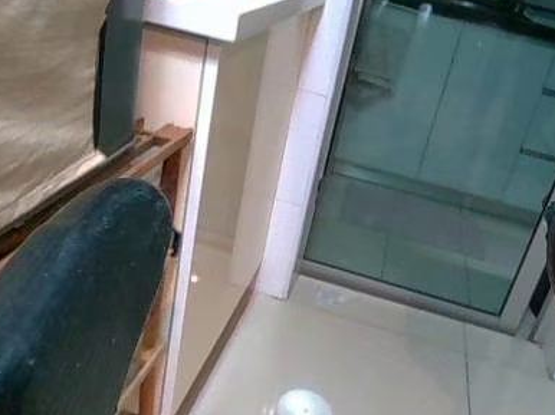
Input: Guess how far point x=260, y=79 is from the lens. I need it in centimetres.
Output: 87.6 cm from the camera.
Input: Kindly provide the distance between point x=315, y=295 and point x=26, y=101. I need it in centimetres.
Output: Close to 105.4 cm.
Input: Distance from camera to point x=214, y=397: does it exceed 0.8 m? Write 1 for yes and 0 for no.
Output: 1
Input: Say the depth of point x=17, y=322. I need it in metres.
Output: Estimated at 0.062 m.
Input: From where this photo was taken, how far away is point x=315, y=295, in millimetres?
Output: About 1403 mm from the camera.
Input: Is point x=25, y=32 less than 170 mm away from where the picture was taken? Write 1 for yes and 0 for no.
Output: 0
